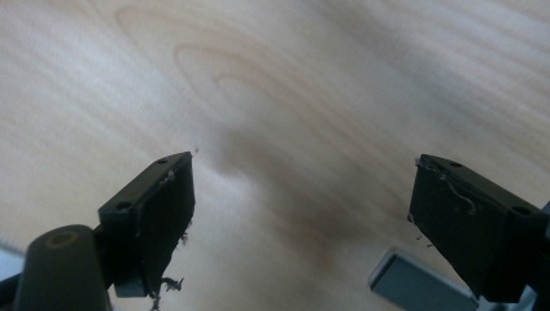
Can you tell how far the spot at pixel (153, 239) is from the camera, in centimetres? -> 7.0 cm
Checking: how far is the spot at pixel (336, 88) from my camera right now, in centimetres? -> 11.9 cm
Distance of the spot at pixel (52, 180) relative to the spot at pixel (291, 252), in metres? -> 0.119 m
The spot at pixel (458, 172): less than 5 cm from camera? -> no
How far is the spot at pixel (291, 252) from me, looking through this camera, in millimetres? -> 132 mm
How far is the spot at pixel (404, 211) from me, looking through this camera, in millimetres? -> 126 mm
